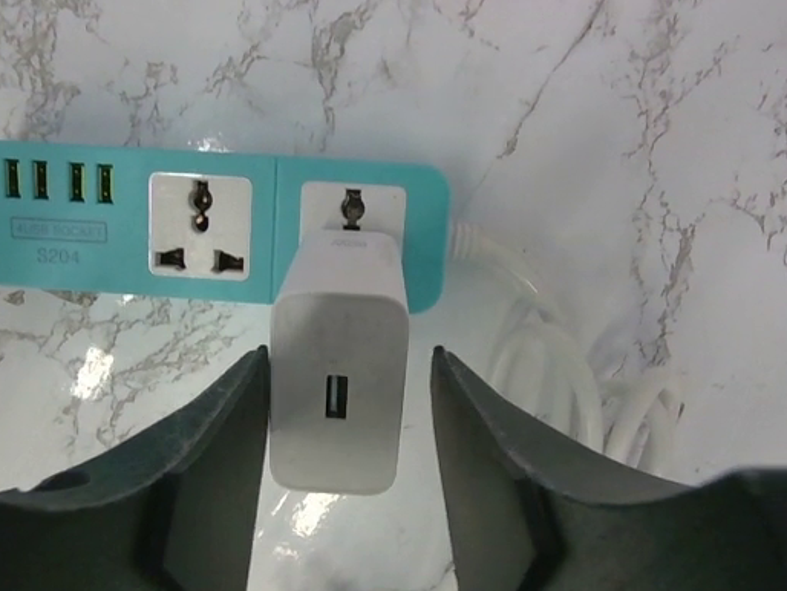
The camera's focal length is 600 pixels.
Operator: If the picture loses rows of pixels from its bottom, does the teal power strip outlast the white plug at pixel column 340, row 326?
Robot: yes
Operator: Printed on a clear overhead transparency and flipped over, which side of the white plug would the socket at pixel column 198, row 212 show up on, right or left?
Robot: right
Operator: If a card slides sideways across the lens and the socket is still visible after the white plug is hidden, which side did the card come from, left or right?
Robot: right
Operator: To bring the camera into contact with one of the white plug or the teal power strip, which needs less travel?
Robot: the white plug
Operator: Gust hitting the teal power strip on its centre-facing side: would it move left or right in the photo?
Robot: left
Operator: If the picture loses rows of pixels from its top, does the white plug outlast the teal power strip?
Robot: yes
